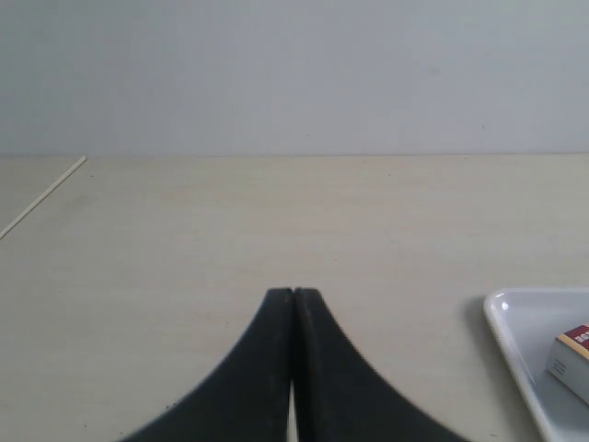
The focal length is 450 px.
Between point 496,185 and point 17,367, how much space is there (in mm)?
550

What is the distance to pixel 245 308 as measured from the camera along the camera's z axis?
0.406 metres

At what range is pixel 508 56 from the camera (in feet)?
1.936

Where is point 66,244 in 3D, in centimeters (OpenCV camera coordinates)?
(-25.1, 4.9, 50.8)

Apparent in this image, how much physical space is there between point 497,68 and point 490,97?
0.128 ft

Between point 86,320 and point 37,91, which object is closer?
point 86,320

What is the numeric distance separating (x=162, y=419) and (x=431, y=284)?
15.44 inches

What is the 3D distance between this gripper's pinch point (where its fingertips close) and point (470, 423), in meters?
0.245

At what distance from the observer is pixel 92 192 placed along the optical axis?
2.020 feet

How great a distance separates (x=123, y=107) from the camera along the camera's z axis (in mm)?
673

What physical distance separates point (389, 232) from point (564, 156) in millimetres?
336

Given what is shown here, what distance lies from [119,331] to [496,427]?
0.298m

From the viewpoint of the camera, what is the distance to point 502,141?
0.655m

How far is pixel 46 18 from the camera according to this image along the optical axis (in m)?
0.610

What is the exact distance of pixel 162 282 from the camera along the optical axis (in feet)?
1.456

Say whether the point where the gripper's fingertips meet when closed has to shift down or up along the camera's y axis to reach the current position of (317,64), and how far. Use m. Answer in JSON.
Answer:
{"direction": "up", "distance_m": 0.216}

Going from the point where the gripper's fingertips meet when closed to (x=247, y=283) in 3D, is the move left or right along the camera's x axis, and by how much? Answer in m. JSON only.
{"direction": "left", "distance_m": 0.046}

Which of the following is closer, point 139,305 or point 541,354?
point 541,354

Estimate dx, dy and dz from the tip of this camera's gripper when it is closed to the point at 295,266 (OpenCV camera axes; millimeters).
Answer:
(1, 34, 335)

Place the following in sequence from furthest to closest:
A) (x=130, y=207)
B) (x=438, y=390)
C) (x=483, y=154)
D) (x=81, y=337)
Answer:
(x=483, y=154), (x=130, y=207), (x=81, y=337), (x=438, y=390)

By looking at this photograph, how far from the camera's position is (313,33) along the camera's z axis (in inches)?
23.33

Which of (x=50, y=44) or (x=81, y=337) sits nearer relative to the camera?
(x=81, y=337)

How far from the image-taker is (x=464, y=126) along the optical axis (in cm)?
64.7

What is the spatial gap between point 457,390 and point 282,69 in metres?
0.453

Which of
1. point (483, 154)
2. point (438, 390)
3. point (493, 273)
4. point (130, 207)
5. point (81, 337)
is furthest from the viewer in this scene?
point (483, 154)

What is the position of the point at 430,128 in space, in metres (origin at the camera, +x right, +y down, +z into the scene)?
(0.197, -0.104, 0.653)

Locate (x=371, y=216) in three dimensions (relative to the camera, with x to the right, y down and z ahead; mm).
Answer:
(92, 19, 532)
